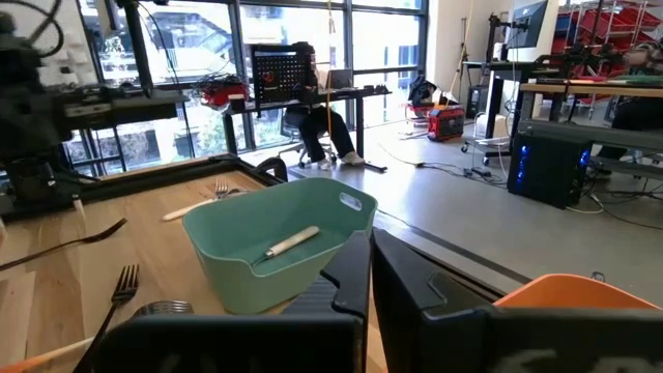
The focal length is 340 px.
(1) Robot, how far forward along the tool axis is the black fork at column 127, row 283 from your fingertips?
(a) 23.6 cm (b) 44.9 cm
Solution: a
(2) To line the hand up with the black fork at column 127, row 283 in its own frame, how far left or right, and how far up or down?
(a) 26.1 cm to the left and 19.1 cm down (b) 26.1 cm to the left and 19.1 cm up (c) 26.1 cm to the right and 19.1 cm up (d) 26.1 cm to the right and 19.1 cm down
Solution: a
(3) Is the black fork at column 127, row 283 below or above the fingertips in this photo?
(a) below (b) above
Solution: a
